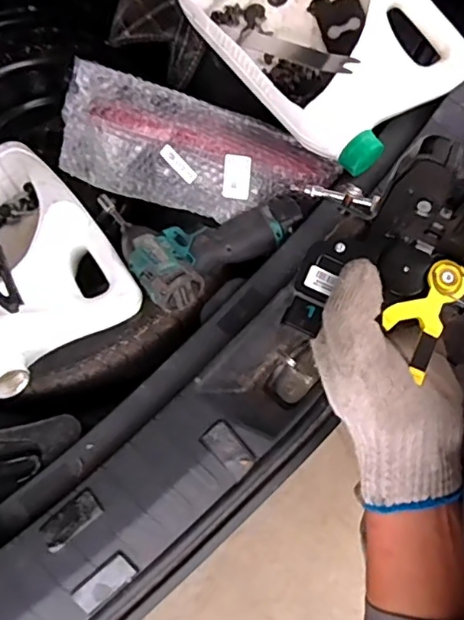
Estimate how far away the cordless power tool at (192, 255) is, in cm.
67.5
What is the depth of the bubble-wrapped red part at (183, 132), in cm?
68.6
